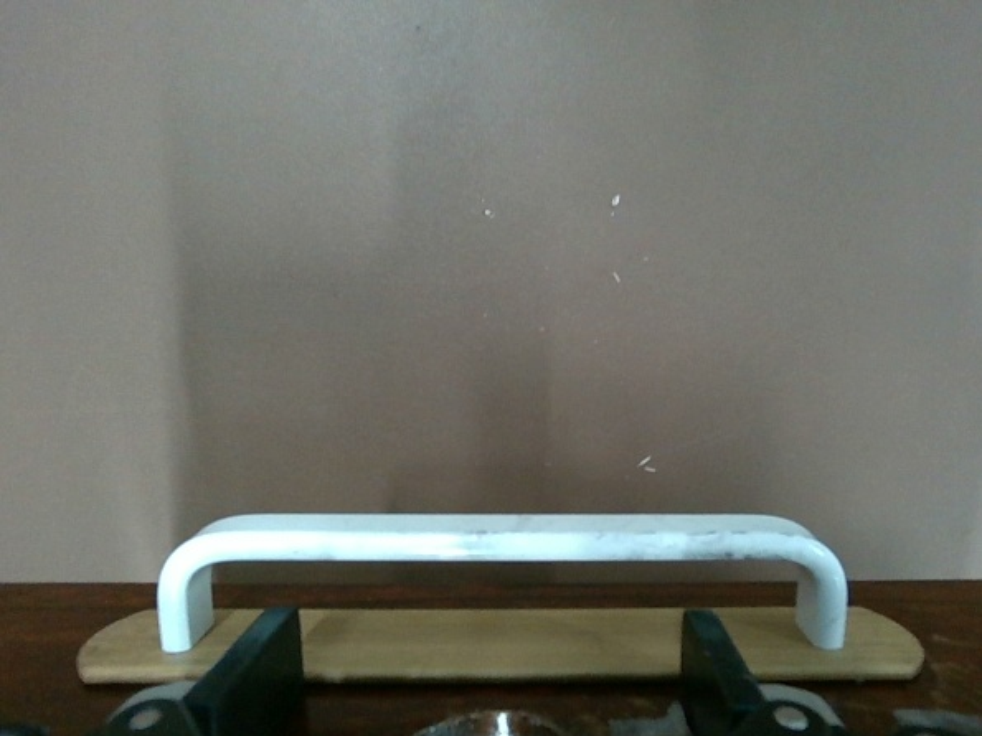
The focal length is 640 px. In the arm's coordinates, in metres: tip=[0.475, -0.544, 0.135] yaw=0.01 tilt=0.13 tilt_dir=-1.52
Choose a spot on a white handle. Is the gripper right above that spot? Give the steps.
White handle: at (251, 537)
Spot straight below the gripper: (493, 644)
Error right in the image ≈ -0.061 m
Error up in the image ≈ 0.031 m
Image right, in the arm's axes = (cos(yaw), sin(yaw)) = (cos(0.01), sin(0.01)) = (1.000, 0.010)
Image up, in the arm's axes = (-sin(yaw), cos(yaw)) = (-0.010, 1.000)
Move = error right * image right + error up * image up = -0.061 * (1.000, 0.010) + 0.031 * (-0.010, 1.000) = (-0.061, 0.030) m
New position = tip + move = (0.475, -0.544) + (-0.061, 0.030) = (0.414, -0.514) m
Length of the move = sqrt((-0.061)^2 + 0.030^2) = 0.068 m
Lined up (within 0.02 m)? 0.068 >= 0.02, so no
